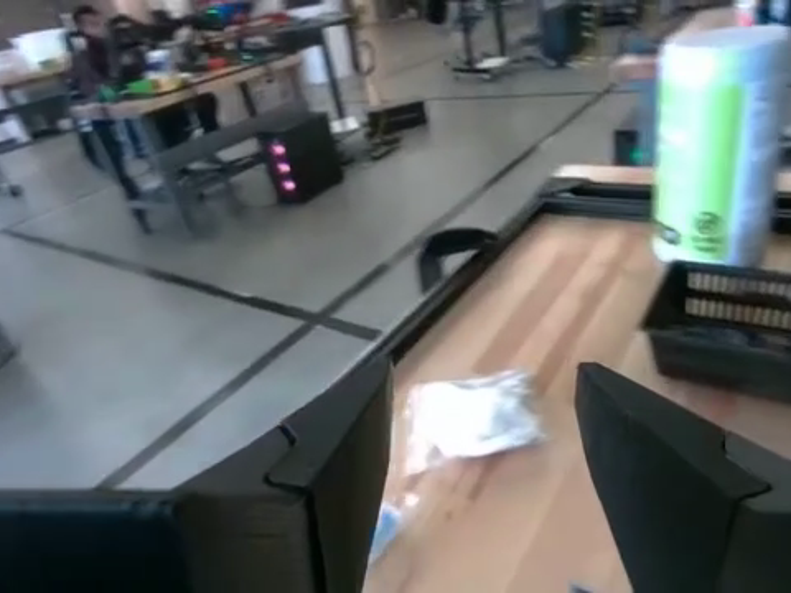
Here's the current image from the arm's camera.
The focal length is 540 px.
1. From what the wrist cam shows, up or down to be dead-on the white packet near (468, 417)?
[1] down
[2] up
1
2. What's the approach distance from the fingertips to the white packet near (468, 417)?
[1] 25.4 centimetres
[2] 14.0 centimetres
1
